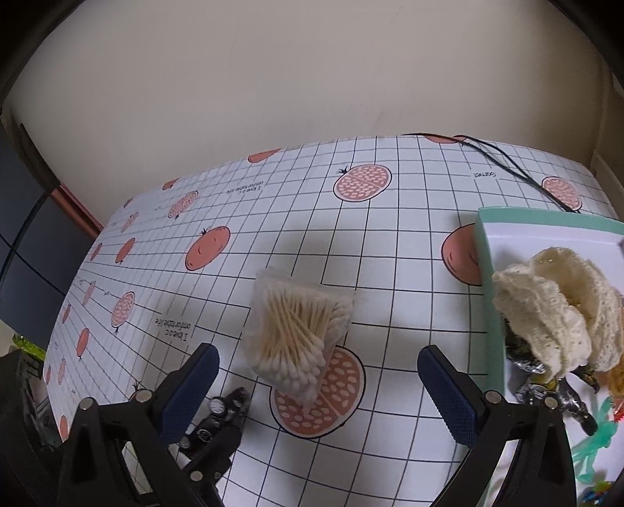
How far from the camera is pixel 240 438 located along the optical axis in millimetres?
120

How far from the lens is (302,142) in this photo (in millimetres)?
410

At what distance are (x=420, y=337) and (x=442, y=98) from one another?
35.9cm

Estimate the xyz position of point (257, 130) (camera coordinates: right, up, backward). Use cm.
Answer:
(-11.8, 28.6, -40.5)

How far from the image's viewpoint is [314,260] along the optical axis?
0.682 feet

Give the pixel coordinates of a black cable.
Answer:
[507,164]

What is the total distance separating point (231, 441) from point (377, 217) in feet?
0.701

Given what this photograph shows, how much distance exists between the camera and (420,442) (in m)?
0.109

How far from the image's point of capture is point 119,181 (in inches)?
24.40

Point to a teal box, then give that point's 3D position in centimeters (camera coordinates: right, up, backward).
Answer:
(484, 242), at (11.6, 2.3, -13.6)

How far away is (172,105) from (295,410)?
605 millimetres

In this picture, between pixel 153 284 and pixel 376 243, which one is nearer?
pixel 376 243

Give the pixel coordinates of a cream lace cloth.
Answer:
(562,312)

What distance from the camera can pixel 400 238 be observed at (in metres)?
0.193

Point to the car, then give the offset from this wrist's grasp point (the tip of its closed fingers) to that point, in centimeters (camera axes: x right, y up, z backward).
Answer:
[222, 410], offset (-6.3, -5.3, -0.3)

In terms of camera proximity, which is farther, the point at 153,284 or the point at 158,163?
the point at 158,163

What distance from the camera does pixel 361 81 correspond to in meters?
0.281

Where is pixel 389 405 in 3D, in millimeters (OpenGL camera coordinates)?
(45, -81, -128)

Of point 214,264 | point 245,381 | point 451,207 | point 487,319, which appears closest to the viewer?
point 487,319

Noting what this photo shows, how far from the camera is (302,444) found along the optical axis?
0.422ft

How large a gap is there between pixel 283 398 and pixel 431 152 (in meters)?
0.305
